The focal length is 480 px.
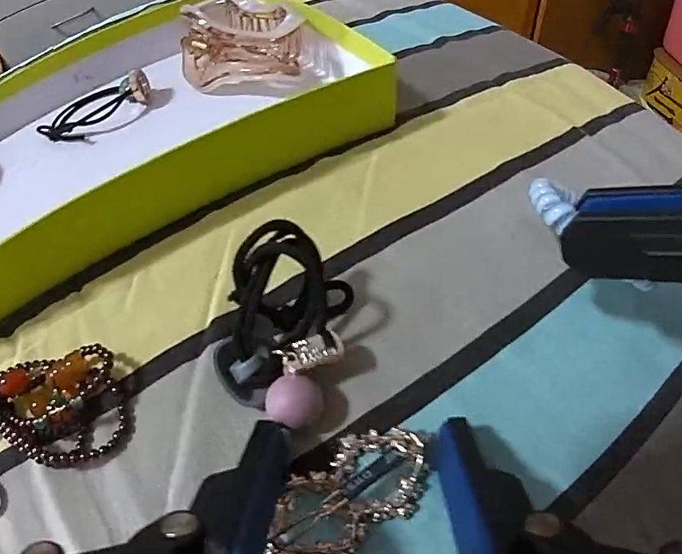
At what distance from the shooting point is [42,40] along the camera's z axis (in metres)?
0.78

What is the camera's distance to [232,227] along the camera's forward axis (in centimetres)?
17.0

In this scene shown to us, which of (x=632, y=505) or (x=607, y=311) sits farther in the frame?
(x=607, y=311)

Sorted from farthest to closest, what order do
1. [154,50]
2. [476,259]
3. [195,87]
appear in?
1. [154,50]
2. [195,87]
3. [476,259]

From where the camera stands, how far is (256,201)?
0.18 metres

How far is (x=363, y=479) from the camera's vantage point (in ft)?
0.38

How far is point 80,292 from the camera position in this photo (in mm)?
157

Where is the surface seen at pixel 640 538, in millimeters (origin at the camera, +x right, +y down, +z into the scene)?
(82, 71, 99)

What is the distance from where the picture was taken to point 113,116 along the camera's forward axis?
221mm

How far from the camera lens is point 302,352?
12.8 centimetres

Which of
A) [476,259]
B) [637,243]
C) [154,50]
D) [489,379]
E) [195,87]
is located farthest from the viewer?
[154,50]

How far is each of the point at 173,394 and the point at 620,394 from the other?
0.445 ft

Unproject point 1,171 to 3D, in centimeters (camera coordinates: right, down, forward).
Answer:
(-18.0, -5.9, 20.4)

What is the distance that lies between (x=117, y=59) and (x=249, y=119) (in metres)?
0.15

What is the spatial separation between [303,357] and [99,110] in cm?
16.6

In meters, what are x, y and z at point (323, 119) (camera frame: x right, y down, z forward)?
(-0.007, -0.061, 0.177)

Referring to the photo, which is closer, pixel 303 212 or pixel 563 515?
pixel 563 515

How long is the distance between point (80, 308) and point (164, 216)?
0.04 m

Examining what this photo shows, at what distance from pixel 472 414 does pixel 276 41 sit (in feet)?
0.56

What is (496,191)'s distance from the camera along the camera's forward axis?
6.99 inches

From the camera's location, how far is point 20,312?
5.99 inches

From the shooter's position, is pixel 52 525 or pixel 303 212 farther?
pixel 303 212

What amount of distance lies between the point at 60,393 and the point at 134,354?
28 millimetres
